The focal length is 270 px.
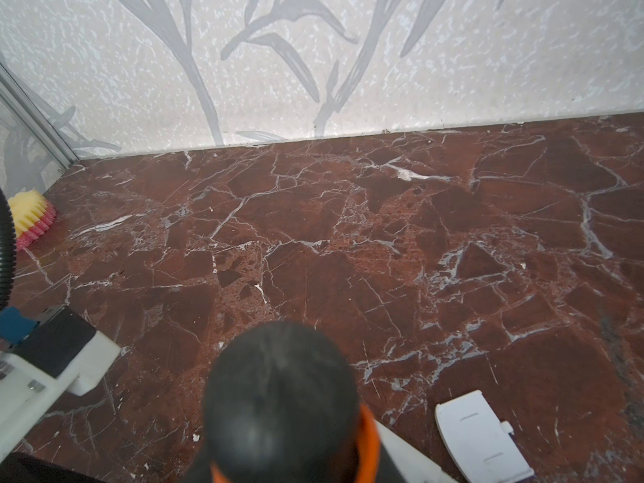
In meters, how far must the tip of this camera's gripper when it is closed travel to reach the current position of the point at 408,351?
0.178

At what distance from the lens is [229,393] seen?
2.37 inches

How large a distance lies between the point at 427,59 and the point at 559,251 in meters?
0.296

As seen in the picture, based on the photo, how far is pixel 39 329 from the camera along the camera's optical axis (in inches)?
5.26

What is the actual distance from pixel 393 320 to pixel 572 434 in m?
0.128

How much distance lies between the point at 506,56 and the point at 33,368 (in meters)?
0.583

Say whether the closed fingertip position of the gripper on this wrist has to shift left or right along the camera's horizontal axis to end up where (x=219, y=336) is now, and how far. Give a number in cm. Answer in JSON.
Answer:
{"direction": "left", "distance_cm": 9.2}

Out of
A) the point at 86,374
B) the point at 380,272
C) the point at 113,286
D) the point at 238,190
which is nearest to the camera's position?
the point at 86,374

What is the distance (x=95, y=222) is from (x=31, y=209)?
101 mm

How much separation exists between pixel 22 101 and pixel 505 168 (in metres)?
0.853

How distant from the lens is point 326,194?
1.248 ft

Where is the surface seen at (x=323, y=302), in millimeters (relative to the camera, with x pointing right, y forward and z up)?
(-1, 279, -58)

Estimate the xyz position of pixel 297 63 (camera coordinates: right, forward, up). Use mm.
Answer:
(-41, 430, 263)

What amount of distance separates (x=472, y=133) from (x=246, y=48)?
36.3 cm

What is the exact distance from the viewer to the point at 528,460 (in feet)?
0.646

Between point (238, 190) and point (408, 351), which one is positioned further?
point (238, 190)

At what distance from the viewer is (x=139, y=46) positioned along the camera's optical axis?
419mm

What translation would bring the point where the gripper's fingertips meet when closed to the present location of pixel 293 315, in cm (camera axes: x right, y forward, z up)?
(-1.7, 17.9, -1.9)

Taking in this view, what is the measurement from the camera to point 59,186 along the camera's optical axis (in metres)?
0.480

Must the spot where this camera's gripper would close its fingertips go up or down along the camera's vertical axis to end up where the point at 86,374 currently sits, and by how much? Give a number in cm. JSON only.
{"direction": "down", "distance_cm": 2.3}

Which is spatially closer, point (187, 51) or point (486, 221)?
point (486, 221)

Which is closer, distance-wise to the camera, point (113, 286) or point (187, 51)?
point (113, 286)

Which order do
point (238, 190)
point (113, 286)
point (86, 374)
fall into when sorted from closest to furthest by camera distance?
point (86, 374), point (113, 286), point (238, 190)

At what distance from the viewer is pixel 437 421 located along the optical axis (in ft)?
0.683

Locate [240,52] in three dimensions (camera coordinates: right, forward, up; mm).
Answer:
(-131, 422, 281)

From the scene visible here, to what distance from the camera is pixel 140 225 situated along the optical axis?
38.3 centimetres

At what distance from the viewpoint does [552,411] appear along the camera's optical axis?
0.700 feet
